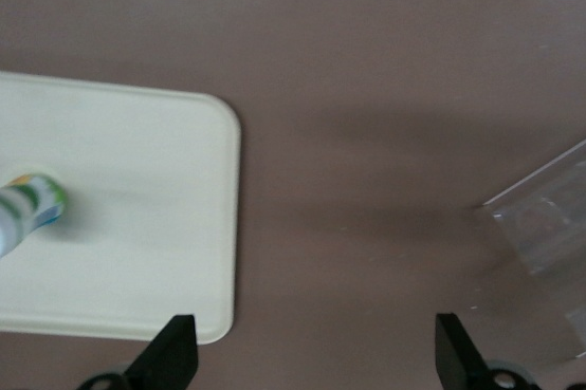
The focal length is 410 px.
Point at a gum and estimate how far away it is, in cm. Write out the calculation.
Pixel: (30, 206)
Opposite edges: (5, 185), (35, 228)
Size in the image = sqrt((35 - 5)**2 + (228 - 185)**2) = 52 px
Physical size ~ 4.4 cm
Depth = focal length * physical size / size in the image = 410 * 4.4 / 52 = 34.7 cm
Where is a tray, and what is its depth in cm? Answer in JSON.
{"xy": [149, 228], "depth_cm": 40.7}
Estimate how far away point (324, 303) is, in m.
0.441
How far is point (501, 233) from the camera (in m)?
0.422
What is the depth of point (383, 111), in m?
0.380
